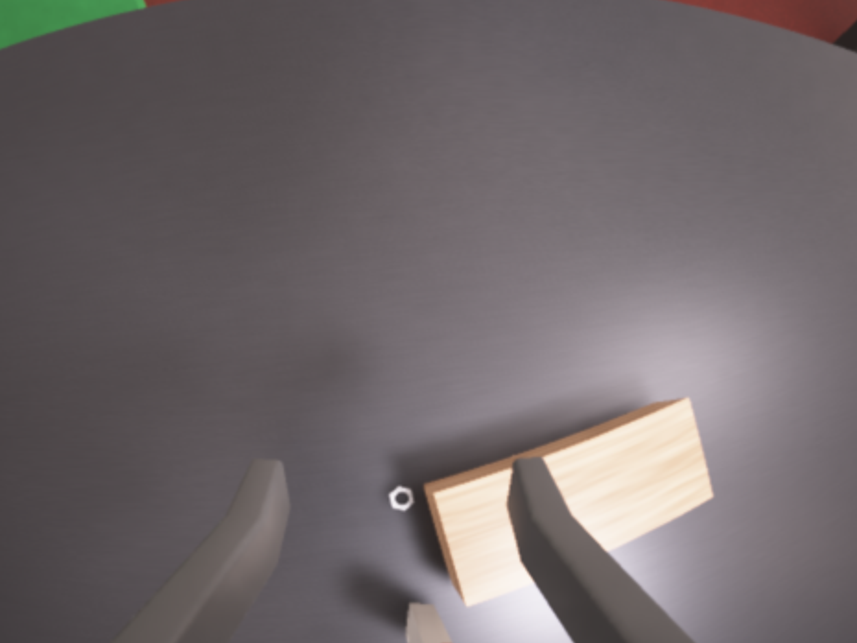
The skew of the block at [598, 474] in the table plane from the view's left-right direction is 16 deg.
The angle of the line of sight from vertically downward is 14 deg.
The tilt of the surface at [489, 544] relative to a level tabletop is 0 deg.
